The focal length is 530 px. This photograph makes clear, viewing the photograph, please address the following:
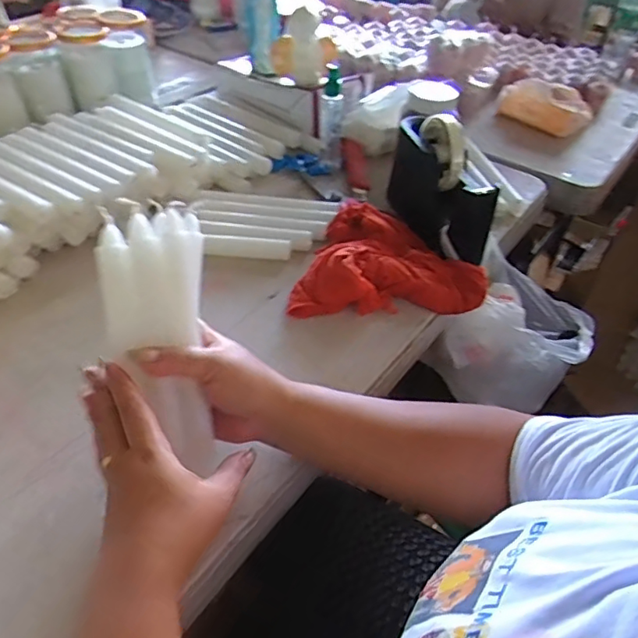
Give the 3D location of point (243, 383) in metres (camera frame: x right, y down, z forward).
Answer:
(-0.055, 0.047, 0.391)

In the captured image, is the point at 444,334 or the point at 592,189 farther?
the point at 592,189

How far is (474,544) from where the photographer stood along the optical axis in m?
0.314

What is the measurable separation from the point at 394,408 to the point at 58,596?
0.271 m

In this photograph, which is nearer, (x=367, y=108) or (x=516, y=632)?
(x=516, y=632)

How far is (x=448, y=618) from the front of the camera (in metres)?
0.265

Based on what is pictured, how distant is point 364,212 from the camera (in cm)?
62.0

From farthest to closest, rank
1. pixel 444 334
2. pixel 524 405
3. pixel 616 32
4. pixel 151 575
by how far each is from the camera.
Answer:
pixel 616 32 > pixel 524 405 > pixel 444 334 > pixel 151 575

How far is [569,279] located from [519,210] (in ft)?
2.587

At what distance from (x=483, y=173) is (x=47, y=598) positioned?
2.315 feet

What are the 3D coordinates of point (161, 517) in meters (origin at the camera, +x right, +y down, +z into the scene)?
(-0.089, 0.113, 0.303)

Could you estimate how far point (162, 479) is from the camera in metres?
0.314

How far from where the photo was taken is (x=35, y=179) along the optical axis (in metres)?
0.579

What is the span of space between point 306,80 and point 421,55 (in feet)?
0.953

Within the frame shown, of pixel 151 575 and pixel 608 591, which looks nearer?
pixel 608 591

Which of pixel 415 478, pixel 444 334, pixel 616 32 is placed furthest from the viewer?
pixel 616 32

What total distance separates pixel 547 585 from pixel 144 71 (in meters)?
0.916

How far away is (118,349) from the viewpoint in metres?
0.385

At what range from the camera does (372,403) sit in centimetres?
41.7

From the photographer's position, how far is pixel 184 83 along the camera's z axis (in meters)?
1.023

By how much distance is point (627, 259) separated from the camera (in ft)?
2.703

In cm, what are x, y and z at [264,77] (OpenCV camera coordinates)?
(-9.0, -39.5, 87.6)

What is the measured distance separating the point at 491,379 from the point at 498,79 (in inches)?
26.07
